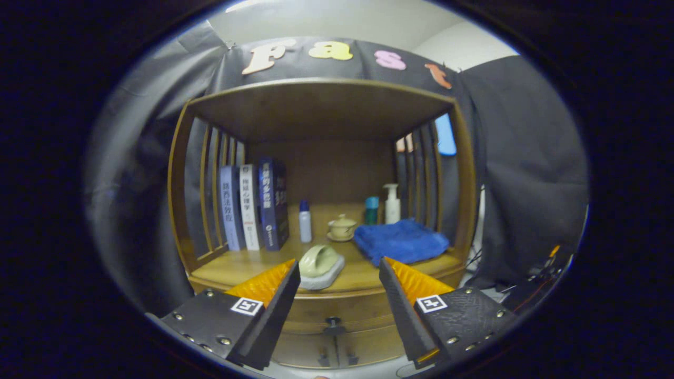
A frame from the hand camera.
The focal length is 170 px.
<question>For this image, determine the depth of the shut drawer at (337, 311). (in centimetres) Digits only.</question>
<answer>21.1</answer>
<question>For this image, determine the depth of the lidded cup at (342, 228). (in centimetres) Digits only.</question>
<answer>46.5</answer>
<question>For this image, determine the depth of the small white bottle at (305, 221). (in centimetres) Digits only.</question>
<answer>47.0</answer>
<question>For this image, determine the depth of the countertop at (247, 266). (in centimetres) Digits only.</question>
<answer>29.0</answer>
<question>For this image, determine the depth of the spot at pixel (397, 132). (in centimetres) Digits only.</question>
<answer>47.8</answer>
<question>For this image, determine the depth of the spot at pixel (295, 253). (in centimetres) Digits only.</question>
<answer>38.3</answer>
